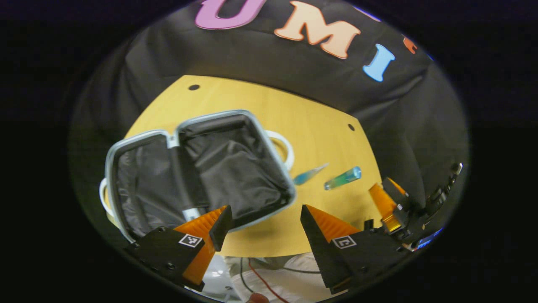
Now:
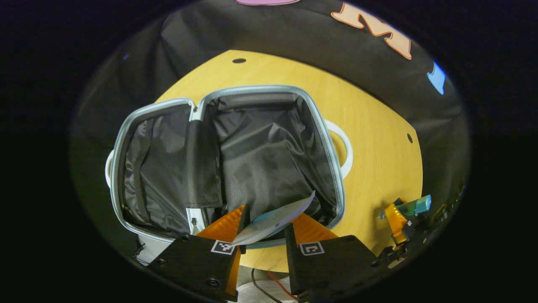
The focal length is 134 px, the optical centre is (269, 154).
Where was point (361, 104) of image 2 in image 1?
[300, 109]
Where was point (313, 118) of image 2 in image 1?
[258, 132]
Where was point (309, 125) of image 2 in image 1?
[256, 137]
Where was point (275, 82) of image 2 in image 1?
[225, 105]
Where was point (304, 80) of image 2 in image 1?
[249, 99]
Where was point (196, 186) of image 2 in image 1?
[188, 193]
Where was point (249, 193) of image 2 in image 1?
[225, 194]
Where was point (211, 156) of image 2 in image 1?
[192, 172]
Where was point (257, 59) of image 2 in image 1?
[209, 83]
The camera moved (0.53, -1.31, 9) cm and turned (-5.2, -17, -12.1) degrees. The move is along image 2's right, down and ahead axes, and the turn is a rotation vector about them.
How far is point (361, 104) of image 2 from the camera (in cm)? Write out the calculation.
Same point in image 1: (300, 109)
Lens distortion: too large to triangulate
Depth ≈ 36.9 cm
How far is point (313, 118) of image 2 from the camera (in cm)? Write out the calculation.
Same point in image 1: (258, 132)
Lens distortion: too large to triangulate
Depth ≈ 23.0 cm
